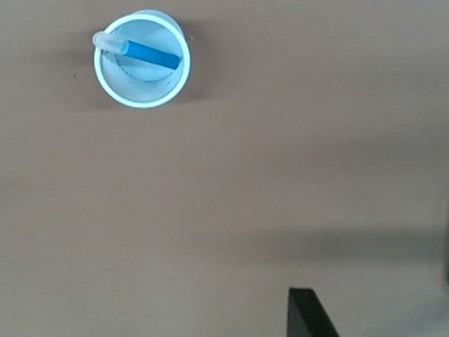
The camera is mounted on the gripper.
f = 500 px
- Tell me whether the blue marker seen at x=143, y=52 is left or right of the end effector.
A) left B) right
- A
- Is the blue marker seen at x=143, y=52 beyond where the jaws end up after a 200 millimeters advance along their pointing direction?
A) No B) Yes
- B
